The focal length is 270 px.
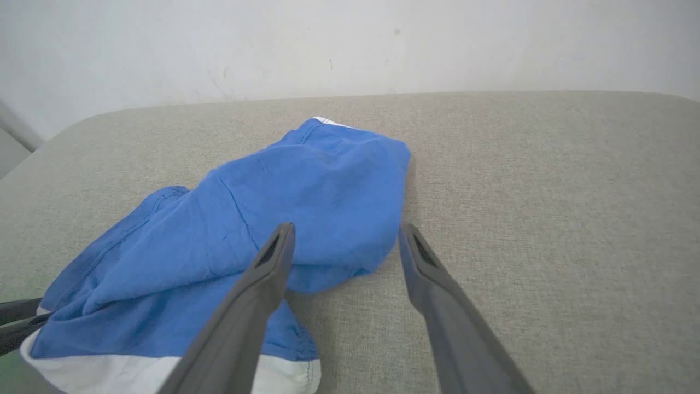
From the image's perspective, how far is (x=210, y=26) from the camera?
0.492 metres

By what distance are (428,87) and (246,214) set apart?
0.470 m

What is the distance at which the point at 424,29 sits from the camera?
17.65 inches

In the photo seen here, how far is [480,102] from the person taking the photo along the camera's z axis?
0.355 metres

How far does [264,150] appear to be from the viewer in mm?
201

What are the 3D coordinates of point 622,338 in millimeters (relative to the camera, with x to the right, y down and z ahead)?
(168, 87, 155)

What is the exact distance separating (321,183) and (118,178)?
0.279 m

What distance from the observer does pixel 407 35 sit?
459 mm

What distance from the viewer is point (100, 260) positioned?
0.741 ft

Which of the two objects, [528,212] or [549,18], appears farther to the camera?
[549,18]

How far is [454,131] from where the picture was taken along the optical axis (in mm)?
305

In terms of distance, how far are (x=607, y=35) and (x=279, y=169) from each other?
0.566 metres

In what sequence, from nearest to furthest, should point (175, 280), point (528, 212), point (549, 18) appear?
1. point (175, 280)
2. point (528, 212)
3. point (549, 18)

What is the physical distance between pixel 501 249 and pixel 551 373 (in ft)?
0.262

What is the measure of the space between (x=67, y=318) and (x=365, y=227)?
0.210 m

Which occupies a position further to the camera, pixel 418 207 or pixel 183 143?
pixel 183 143

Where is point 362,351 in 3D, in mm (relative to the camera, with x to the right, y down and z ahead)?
(9, 99, 171)

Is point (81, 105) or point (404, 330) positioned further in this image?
point (81, 105)

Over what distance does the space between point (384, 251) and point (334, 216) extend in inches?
1.58

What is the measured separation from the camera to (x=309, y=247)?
6.50 inches

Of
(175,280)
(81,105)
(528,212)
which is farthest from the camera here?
(81,105)

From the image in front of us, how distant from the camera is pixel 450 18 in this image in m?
0.429

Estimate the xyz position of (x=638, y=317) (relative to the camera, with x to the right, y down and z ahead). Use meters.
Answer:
(0.184, 0.076, 0.160)
